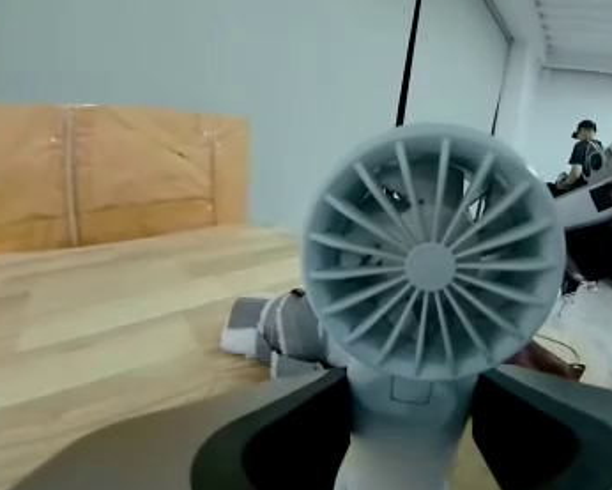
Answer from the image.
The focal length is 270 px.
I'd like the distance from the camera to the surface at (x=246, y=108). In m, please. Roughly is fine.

0.92 meters or so.

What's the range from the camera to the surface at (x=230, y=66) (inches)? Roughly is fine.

I'd say 33 inches.

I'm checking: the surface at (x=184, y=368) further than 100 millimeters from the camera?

yes

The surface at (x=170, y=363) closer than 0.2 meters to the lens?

no

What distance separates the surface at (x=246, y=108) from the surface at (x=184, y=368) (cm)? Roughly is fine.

Roughly 90 centimeters.

